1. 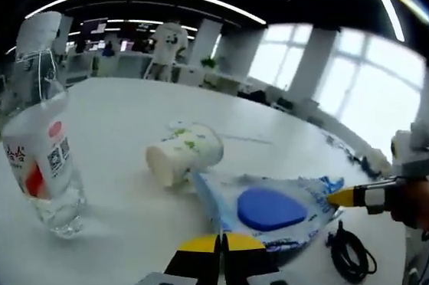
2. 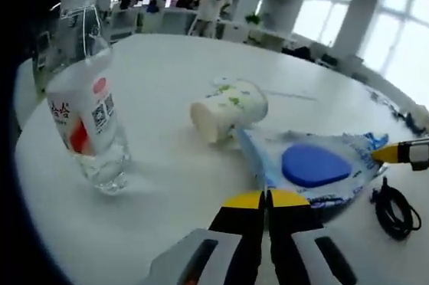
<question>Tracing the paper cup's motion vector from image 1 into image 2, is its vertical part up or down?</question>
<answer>up</answer>
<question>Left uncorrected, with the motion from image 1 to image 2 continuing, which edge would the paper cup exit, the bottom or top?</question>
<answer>top</answer>
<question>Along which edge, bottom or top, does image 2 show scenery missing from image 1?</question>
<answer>bottom</answer>
